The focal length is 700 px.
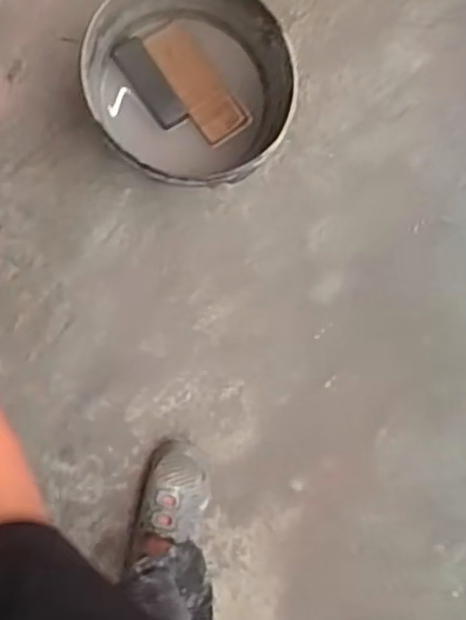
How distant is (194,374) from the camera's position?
1.367 meters

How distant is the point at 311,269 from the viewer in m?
1.379

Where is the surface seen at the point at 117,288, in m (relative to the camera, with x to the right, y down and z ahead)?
(-0.217, -0.043, 1.349)

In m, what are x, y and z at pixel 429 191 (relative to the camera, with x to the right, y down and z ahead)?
(0.378, -0.229, 1.312)

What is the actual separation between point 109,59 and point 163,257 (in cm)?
37.9

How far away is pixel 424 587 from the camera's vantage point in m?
1.418

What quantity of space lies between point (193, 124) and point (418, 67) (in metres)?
0.457

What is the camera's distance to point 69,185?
4.333 ft

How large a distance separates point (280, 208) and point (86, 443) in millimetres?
576

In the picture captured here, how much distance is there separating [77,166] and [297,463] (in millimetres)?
719

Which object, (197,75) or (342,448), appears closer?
(197,75)

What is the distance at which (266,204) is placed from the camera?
134.1 centimetres

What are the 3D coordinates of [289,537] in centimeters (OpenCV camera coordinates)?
(11.3, 43.9, 142.3)

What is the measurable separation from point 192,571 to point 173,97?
0.781 m

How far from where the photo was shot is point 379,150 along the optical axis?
4.313ft

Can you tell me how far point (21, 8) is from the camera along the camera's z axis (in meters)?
1.279

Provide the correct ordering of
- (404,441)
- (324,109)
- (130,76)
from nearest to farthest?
(130,76) → (324,109) → (404,441)

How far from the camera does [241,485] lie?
140.4 cm

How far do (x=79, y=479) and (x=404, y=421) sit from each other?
25.18 inches

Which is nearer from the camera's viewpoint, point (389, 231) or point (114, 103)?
point (114, 103)

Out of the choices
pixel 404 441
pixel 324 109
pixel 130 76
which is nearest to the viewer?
pixel 130 76

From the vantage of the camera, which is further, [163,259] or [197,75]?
[163,259]

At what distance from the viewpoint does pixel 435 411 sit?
1420mm
